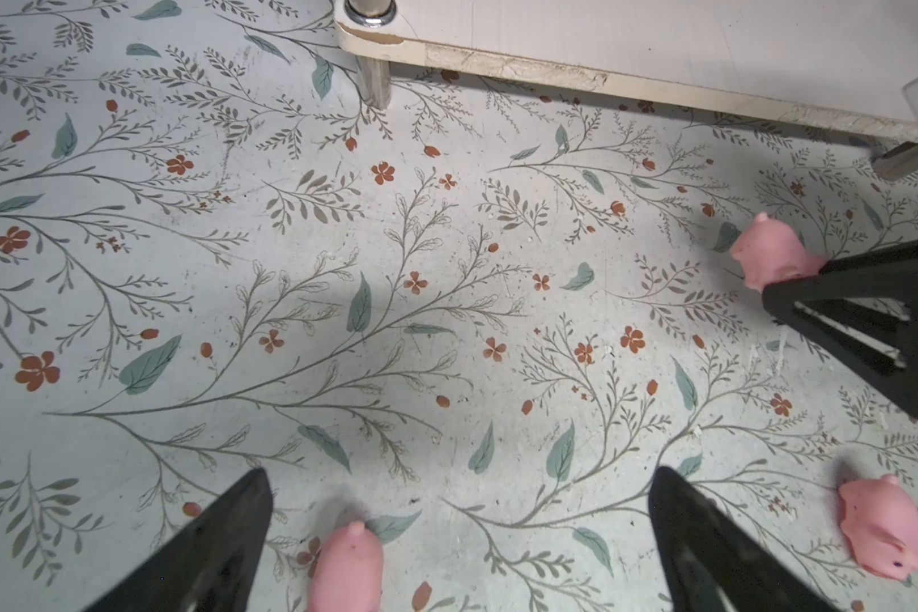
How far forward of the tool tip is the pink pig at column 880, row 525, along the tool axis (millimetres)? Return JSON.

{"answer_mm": 64}

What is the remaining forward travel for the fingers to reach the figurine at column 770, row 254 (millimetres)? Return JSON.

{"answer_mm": 133}

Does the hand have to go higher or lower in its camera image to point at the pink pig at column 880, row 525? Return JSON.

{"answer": "down"}

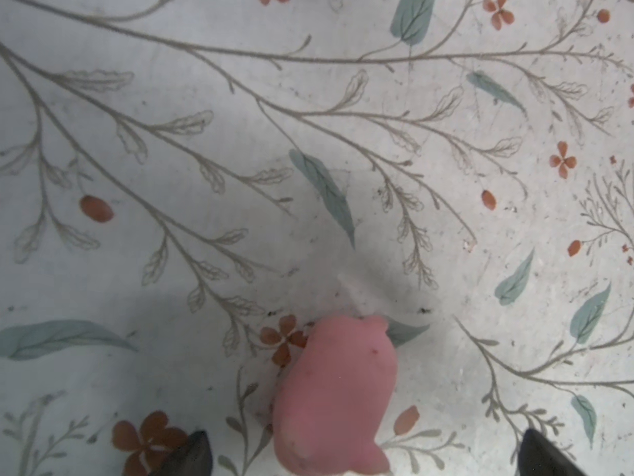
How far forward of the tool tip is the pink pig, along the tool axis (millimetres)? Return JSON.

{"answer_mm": 6}

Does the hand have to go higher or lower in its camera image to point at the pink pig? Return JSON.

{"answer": "up"}

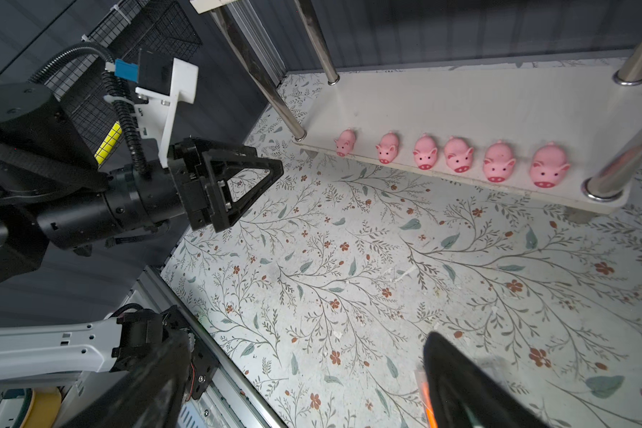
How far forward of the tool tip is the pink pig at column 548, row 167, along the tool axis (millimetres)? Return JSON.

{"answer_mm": 203}

